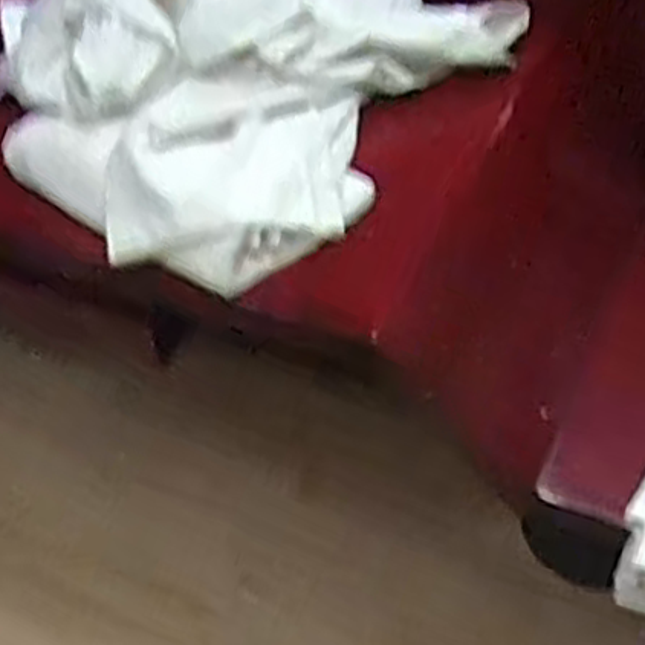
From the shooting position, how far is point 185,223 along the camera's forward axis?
1.003 meters

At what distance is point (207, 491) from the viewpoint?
1639 millimetres

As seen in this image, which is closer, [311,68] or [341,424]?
[311,68]

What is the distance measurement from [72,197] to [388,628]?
0.819 m

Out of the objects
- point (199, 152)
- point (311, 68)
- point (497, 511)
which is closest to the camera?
point (199, 152)

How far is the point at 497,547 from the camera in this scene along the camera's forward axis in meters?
1.537

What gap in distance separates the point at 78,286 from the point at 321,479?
58.8 centimetres

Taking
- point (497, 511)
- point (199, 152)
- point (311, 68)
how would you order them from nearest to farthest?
point (199, 152) < point (311, 68) < point (497, 511)

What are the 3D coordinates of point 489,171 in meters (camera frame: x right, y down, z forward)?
(0.189, -0.170, 1.198)

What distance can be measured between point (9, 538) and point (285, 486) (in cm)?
44.6

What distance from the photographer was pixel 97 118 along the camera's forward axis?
110.9cm

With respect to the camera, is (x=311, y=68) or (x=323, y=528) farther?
(x=323, y=528)

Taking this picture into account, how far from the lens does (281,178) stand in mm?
1053

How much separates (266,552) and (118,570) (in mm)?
232

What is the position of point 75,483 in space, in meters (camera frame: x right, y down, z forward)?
(-0.400, 0.261, 1.684)

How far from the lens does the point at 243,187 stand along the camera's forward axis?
1047 mm

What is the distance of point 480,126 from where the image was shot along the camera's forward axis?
45.91 inches

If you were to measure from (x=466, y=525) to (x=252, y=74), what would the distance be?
765 millimetres

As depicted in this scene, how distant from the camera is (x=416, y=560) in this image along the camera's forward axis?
1560 millimetres

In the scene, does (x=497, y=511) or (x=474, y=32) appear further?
(x=497, y=511)

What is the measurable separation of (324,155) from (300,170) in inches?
1.24

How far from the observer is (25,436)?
1735mm

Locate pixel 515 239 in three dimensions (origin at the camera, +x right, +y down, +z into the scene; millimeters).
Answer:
(230, -99, 1254)
